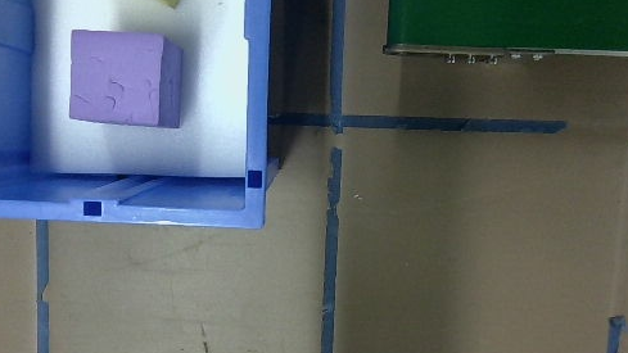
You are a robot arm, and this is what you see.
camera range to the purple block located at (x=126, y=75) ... 38 cm
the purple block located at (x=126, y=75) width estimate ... 7 cm
